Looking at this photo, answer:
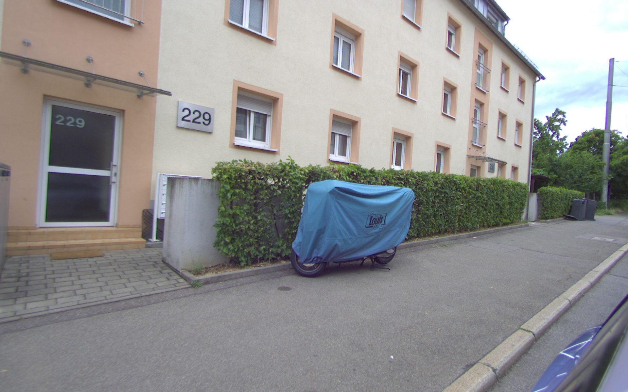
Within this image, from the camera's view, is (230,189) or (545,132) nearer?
(230,189)

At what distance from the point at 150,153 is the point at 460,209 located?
778cm

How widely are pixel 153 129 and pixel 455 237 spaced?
7499mm

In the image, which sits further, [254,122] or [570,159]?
[570,159]

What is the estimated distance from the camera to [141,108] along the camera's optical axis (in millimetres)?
6097

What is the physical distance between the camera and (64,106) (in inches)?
215

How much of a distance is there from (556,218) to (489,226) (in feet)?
22.8

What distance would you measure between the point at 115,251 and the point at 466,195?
28.2 ft

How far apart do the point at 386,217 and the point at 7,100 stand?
6004mm

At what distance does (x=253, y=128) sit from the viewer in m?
8.33

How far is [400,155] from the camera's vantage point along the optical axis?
40.5ft

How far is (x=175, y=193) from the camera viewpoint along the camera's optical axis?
4709mm

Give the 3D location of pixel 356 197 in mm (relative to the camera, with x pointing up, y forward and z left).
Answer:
(-67, 4590, -654)

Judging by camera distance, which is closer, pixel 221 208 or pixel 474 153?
pixel 221 208

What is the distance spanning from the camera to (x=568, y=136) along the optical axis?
2713 cm

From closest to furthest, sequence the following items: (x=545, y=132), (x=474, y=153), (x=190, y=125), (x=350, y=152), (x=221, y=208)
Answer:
(x=221, y=208) → (x=190, y=125) → (x=350, y=152) → (x=474, y=153) → (x=545, y=132)

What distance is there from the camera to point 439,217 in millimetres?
8114

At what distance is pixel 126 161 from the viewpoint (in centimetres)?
596

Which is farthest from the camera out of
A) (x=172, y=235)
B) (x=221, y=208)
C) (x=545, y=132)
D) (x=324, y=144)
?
(x=545, y=132)

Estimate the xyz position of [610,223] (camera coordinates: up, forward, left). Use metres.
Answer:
(-1.36, 14.64, -13.56)

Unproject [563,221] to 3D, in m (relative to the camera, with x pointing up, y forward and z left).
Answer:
(-1.26, 14.35, -11.21)

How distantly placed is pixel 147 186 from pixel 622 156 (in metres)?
29.8

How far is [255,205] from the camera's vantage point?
487 centimetres
